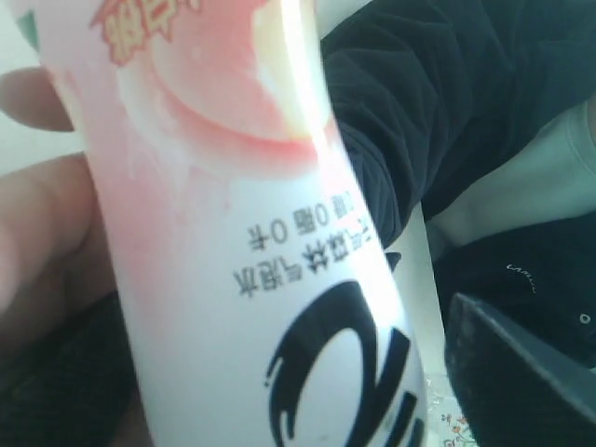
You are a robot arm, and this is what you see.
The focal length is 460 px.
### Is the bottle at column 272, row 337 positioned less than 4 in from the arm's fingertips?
Yes.

